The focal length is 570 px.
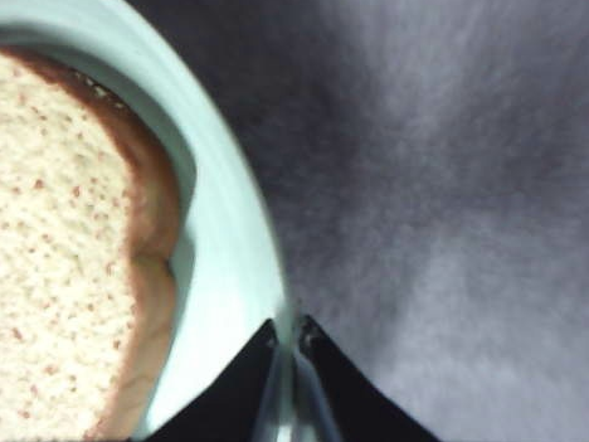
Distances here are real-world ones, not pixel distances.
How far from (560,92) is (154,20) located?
116 millimetres

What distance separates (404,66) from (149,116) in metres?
0.07

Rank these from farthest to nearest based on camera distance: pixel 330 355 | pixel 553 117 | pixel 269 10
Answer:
pixel 269 10 → pixel 553 117 → pixel 330 355

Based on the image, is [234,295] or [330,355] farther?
[234,295]

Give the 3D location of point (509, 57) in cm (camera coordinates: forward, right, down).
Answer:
(14.1, 5.3, -4.0)

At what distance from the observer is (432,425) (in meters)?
0.16

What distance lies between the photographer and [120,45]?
0.16m

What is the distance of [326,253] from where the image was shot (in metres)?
0.16

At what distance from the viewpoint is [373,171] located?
0.513ft

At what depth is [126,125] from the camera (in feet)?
0.53

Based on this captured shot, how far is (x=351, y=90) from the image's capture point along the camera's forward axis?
0.509ft

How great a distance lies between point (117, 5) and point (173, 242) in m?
0.07

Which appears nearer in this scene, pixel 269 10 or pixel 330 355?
pixel 330 355

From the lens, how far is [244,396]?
93mm

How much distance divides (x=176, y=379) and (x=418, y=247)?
0.09 m

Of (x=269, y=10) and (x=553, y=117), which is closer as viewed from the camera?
(x=553, y=117)

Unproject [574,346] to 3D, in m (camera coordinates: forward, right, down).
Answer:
(0.145, 0.071, 0.032)

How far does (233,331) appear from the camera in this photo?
0.16 m

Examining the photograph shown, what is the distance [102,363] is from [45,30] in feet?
0.33

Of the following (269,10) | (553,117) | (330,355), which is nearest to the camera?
(330,355)

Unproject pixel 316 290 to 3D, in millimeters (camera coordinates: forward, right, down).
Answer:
(167, 6, 20)

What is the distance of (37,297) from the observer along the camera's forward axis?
0.567ft

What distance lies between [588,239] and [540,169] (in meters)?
0.02
